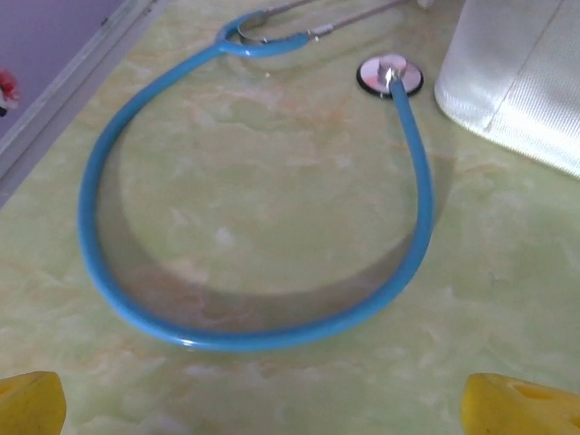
What's the approach-axis offset to the glossy blue stethoscope at pixel (237, 338) from the fingertips?
Approx. 6.7 cm.

Is the gripper currently to the right of the finely textured white lid at pixel (521, 91), so that it must move left?
No.

How far should the end effector advance along its axis to be level with the finely textured white lid at pixel (521, 91)?
Approx. 16.1 cm.

Is it a move to the right to line the TCP up with the glossy blue stethoscope at pixel (237, 338)?
No.

Check the wrist cam and decide if the hand goes up or down to aim at the finely textured white lid at pixel (521, 91).
Up.

